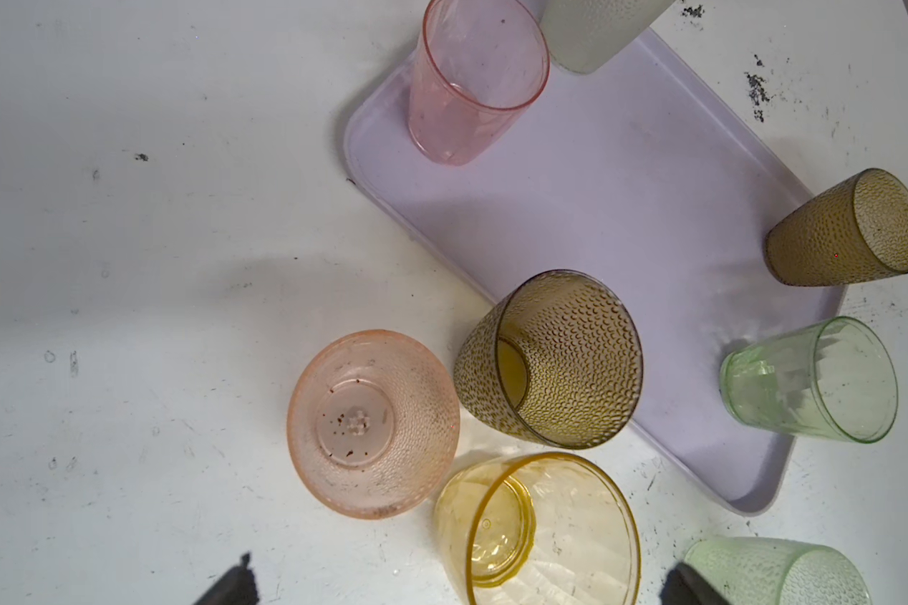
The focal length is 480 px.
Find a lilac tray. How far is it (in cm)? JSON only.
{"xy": [629, 187], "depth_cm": 37.4}
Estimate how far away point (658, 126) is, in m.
0.396
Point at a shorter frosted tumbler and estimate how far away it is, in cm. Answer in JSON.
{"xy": [796, 586], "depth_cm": 26.1}
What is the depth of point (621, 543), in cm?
22.5
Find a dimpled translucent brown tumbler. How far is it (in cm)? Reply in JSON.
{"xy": [853, 238], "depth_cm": 32.8}
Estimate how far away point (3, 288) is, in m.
0.238
